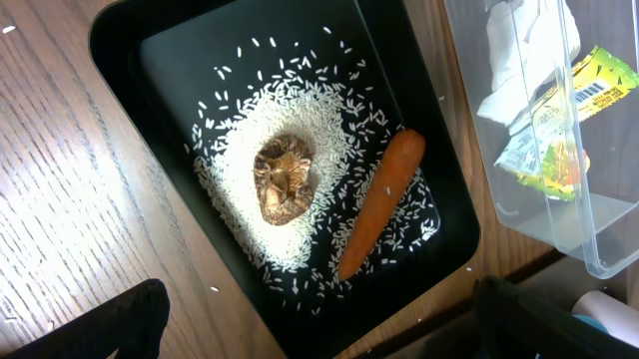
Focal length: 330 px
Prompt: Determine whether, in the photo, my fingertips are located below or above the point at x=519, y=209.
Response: In the photo, the fingertips are below the point at x=519, y=209.

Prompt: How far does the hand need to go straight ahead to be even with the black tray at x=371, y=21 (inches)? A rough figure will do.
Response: I'd say 8 inches.

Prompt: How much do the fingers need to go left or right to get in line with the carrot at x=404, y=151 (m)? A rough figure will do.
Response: 0.06 metres right, more or less.

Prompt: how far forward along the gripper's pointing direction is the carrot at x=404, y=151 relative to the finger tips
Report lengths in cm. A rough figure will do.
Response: It's 16 centimetres.

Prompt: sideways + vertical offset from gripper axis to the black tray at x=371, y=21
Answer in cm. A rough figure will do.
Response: Move the gripper 4 centimetres right and 7 centimetres up.

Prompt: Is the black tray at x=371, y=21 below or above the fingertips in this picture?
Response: The black tray at x=371, y=21 appears above the fingertips in the picture.

